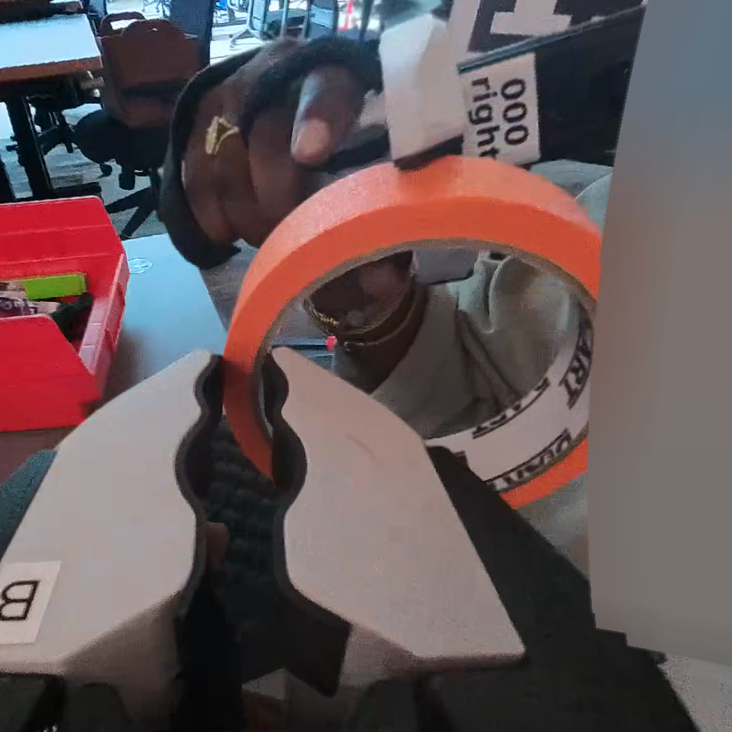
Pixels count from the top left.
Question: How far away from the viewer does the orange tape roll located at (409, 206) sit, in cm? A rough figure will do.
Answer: 11 cm

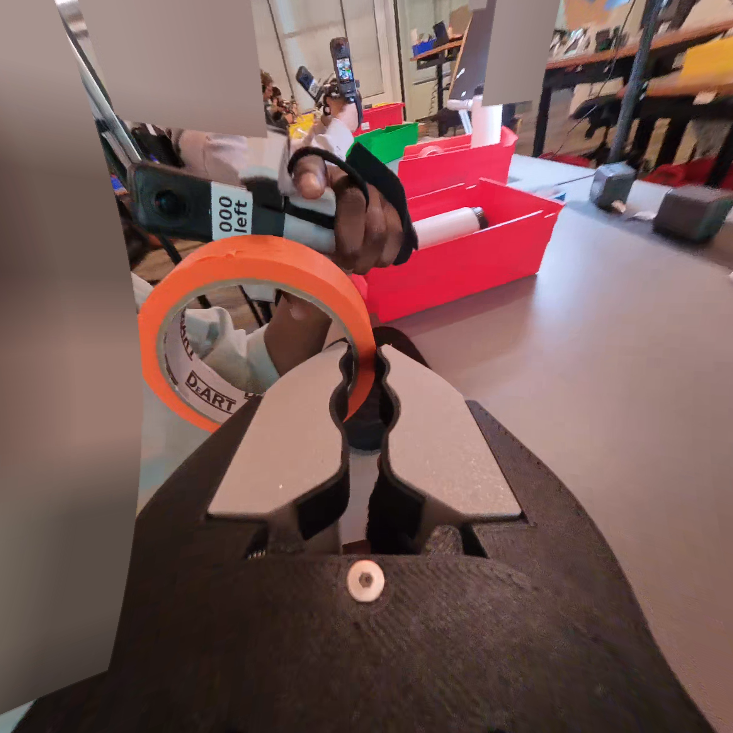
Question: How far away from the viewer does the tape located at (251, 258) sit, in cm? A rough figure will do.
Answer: 10 cm

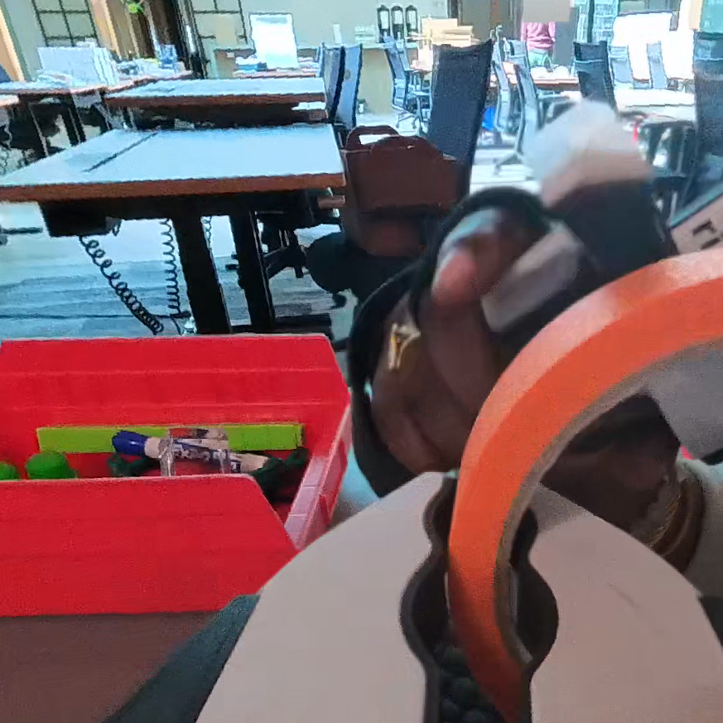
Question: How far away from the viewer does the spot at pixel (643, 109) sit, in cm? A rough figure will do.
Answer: 388 cm

